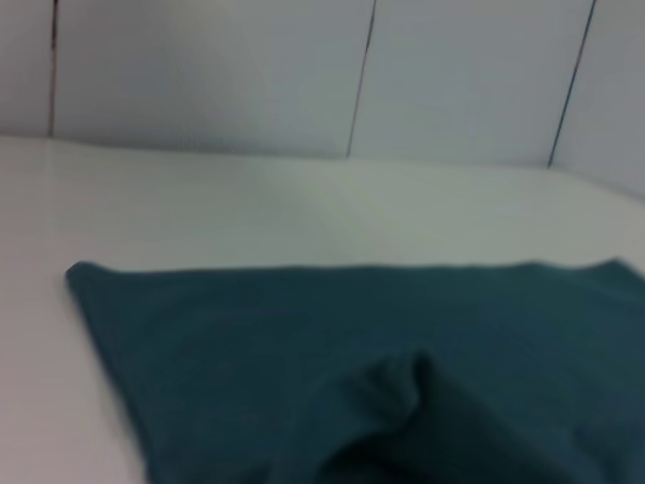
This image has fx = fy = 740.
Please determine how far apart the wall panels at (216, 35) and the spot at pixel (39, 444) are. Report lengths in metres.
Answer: 0.647
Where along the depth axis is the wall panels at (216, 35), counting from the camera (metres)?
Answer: 0.891
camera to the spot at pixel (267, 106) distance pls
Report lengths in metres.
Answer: 0.950
